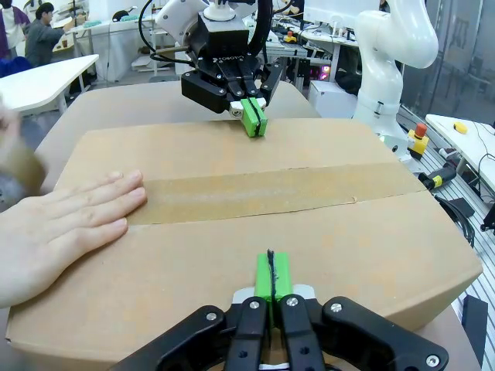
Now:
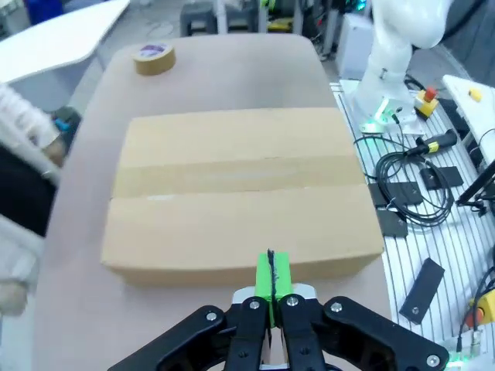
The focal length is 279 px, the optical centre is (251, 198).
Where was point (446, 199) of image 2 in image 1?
[466, 230]
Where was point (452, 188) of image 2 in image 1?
[469, 218]
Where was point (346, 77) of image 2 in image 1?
hidden
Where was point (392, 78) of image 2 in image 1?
[388, 110]
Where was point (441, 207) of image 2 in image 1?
[466, 238]
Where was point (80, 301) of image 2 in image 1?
out of view
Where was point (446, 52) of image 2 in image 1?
[408, 112]
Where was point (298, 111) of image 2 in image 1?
[315, 119]
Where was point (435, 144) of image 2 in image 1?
[439, 177]
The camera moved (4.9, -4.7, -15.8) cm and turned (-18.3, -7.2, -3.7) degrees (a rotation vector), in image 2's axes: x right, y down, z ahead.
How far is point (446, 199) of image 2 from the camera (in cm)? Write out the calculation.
In image 1: (466, 230)
Lens distortion: too large to triangulate
Depth by eye ≈ 61.0 cm
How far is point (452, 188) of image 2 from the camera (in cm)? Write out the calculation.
In image 1: (469, 218)
Lens distortion: too large to triangulate
Depth by eye ≈ 63.2 cm
